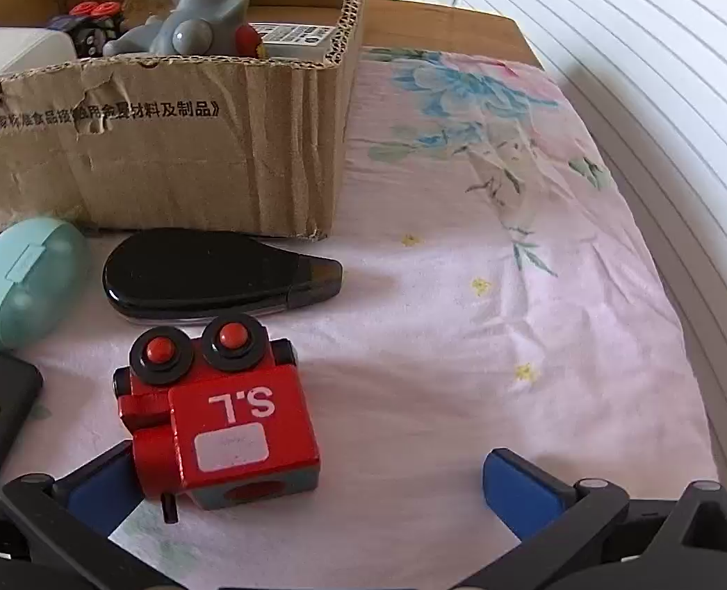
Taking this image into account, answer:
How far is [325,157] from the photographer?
163 millimetres

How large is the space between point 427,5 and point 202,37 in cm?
27.4

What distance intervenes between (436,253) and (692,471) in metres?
0.13

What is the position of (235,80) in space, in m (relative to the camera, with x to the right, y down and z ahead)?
(-0.036, -0.063, 0.139)

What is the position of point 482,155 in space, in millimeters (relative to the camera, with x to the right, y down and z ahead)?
(59, -68, 243)

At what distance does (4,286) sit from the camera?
150 mm

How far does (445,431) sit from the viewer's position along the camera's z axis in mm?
156

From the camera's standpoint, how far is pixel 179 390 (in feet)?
0.42

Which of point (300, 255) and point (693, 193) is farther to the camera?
point (693, 193)

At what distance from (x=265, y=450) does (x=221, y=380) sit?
0.02 m

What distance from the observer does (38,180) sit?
0.550 ft

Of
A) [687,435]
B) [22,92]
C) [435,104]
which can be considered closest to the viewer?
[22,92]

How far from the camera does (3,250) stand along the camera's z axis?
0.527 feet

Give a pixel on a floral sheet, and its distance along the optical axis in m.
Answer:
(475, 285), 0.193 m

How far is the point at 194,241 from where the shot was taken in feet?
0.60

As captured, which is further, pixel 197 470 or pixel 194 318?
pixel 194 318

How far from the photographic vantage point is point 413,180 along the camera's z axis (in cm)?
22.9

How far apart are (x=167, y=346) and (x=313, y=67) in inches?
3.47
